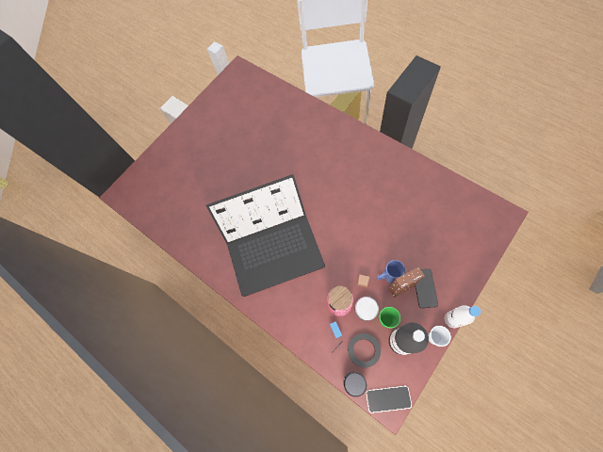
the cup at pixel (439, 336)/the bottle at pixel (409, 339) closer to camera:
bottle
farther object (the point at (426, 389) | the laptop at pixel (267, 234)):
point at (426, 389)
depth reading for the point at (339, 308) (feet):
4
